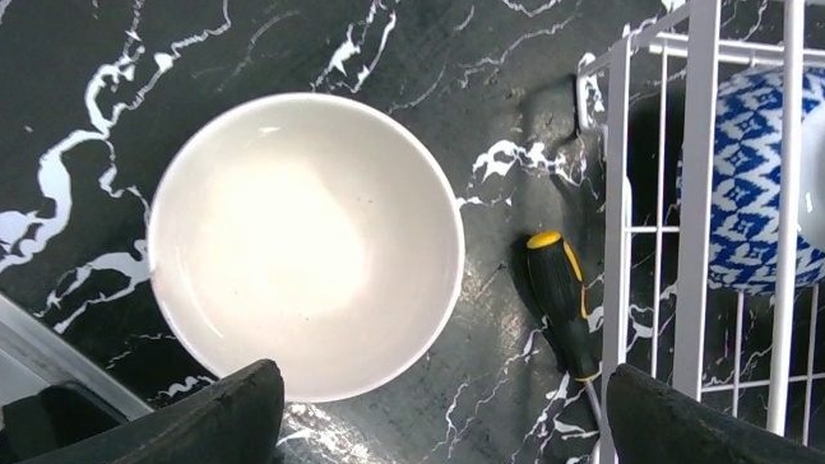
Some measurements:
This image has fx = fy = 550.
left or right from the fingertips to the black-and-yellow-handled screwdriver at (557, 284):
right
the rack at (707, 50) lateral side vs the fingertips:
right
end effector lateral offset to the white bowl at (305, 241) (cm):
left: 7
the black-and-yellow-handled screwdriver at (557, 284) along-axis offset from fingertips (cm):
11
